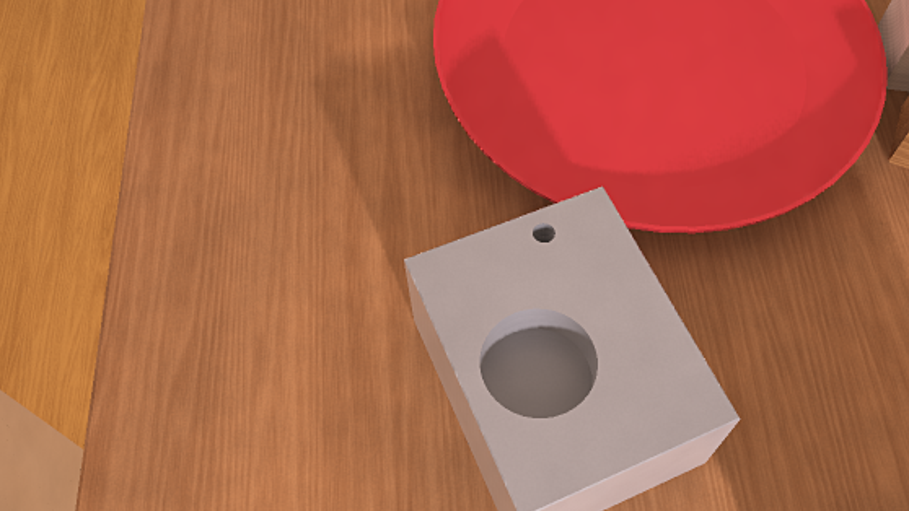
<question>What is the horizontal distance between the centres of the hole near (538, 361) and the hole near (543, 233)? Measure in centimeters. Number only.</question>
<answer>4.5</answer>
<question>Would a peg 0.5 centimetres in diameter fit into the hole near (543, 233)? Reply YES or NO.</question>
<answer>YES.</answer>
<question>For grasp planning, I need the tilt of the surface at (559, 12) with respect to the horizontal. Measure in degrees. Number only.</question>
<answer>0</answer>
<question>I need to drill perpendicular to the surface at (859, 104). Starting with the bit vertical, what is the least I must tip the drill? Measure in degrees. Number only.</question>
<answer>30</answer>
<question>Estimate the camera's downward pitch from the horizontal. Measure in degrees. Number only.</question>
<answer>61</answer>
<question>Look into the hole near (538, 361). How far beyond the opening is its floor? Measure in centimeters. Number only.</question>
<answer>1.5</answer>
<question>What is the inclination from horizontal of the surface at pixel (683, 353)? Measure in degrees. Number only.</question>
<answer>0</answer>
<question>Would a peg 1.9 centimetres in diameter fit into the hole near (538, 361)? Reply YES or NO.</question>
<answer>YES.</answer>
